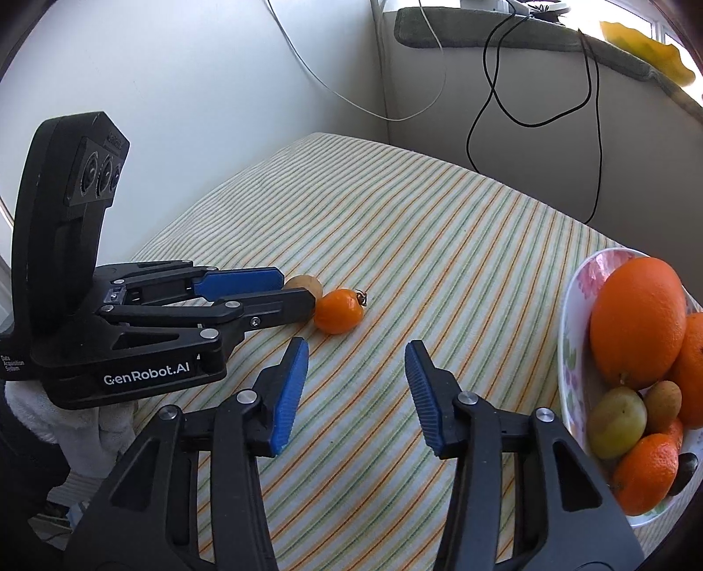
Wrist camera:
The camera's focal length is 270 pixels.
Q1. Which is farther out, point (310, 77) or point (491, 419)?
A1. point (310, 77)

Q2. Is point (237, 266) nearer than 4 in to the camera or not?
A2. No.

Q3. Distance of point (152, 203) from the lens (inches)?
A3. 10.0 in, roughly.

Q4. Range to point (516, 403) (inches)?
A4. 4.4 in from the camera.

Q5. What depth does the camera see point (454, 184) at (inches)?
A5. Its depth is about 8.9 in.

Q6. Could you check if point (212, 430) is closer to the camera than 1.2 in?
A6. No.

